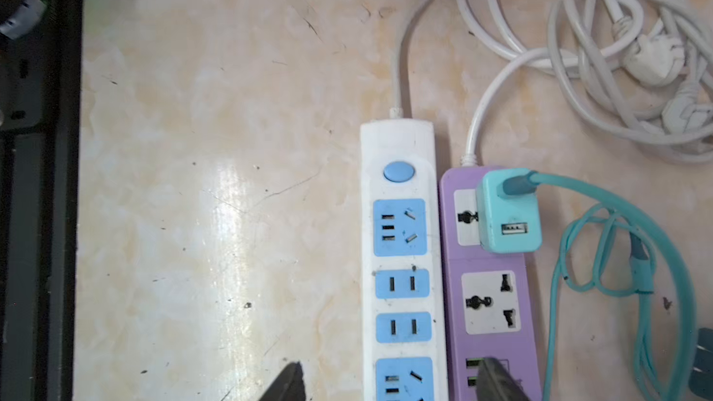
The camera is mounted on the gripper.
**Question:** In the camera's view, shifting the gripper which way, left or right, would widen the sideways gap to the plug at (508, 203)?
**Answer:** left

**Question:** To push the plug out of the shot without it ever being centred, should the camera turn left or right?
**Answer:** left

**Question:** Where would you grab the purple power strip at (488, 314), its right or left side, to pull it in toward the middle of the image?
**Answer:** left

**Question:** With y pointing up, when moving the mouse from the plug to the purple power strip at (488, 314), is the vertical offset negative or positive?
**Answer:** negative

